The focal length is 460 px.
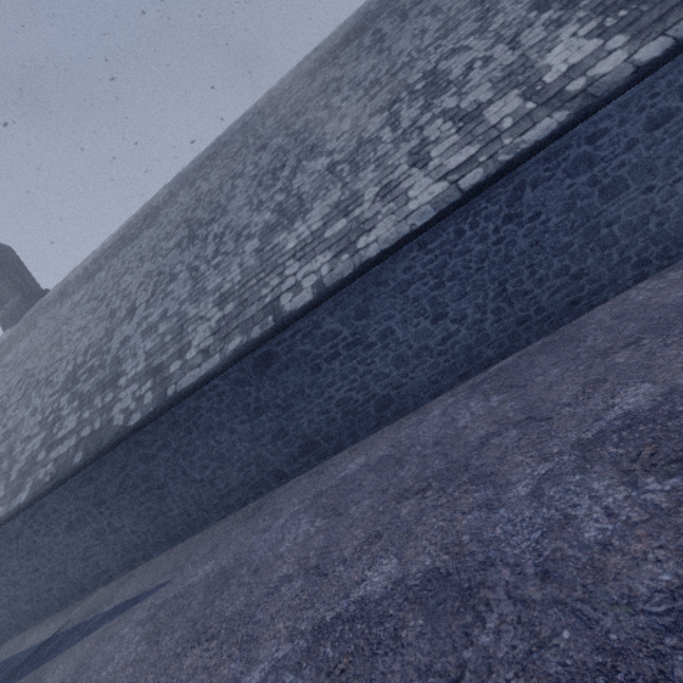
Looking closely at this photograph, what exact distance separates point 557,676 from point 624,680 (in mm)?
400

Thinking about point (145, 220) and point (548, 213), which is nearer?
point (548, 213)

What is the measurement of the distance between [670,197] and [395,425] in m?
5.90

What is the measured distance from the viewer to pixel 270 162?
11.9 meters

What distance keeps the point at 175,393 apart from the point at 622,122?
9.46m

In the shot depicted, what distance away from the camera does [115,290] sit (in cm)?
1426

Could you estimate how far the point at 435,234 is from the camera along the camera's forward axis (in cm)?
807

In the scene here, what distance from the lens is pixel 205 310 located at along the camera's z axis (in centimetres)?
1051

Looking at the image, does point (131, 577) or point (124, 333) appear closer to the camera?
point (131, 577)

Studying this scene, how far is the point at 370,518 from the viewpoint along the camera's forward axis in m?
6.31

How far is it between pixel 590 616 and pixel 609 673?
0.40m

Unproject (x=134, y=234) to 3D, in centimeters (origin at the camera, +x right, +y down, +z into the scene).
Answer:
(-729, -379, 1569)

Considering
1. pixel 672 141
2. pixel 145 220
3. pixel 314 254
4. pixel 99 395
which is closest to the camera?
pixel 672 141

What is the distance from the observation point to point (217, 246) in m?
11.5

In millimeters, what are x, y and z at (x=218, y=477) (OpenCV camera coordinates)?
(-2725, 2959, 10249)

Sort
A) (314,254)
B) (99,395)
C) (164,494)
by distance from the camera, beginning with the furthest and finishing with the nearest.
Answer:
(99,395), (164,494), (314,254)

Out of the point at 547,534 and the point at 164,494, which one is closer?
the point at 547,534

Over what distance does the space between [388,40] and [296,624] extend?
40.4 ft

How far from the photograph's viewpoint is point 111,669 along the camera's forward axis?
23.6 feet

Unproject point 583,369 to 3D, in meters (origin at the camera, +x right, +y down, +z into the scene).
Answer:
(3.23, 0.35, 6.30)

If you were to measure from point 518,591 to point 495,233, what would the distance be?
18.9 ft

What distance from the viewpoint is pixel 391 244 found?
26.5 feet

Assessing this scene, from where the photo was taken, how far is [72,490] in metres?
11.2
